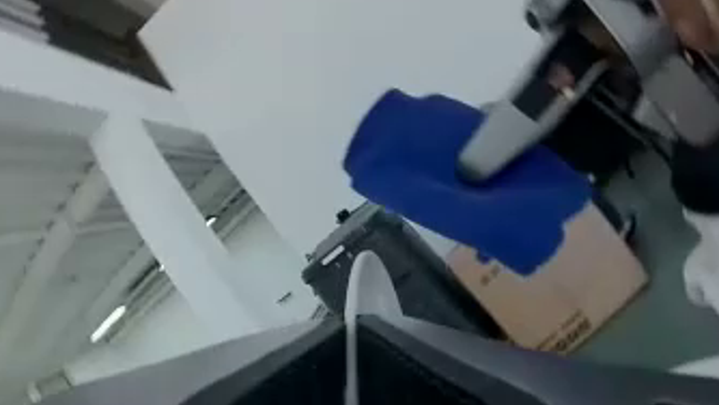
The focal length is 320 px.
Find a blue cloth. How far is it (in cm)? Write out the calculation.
Location: (405, 145)
Endpoints: (362, 123), (562, 223)
Size in the image = sqrt((562 - 362)^2 + (223 - 123)^2) = 224 px
Physical size ≈ 14.1 cm
Distance = focal length * physical size / size in the image = 320 * 14.1 / 224 = 20.1 cm
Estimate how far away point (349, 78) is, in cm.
238.2
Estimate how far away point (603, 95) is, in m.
0.166
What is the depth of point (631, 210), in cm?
159.2
